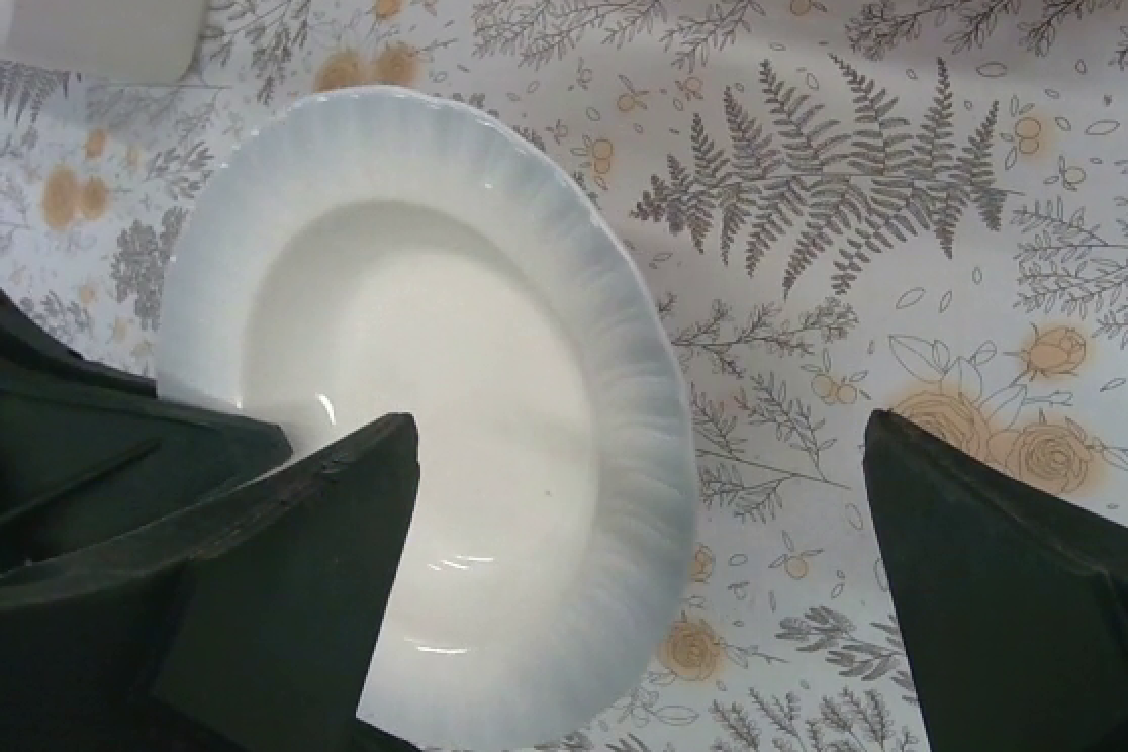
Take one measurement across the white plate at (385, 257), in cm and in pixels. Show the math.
Physical size ≈ 17.6 cm
Opposite edges: (270, 126), (623, 690)
Apparent size = sqrt((623 - 270)^2 + (690 - 126)^2) = 665 px
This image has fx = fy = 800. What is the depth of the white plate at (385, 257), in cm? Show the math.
Depth = focal length * physical size / apparent size = 800 * 17.6 / 665 = 21.2 cm
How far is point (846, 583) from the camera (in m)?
0.322
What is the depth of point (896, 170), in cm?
31.6
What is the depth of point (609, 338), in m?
0.180
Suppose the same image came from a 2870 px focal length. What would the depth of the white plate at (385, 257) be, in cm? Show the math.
Depth = focal length * physical size / apparent size = 2870 * 17.6 / 665 = 76.0 cm
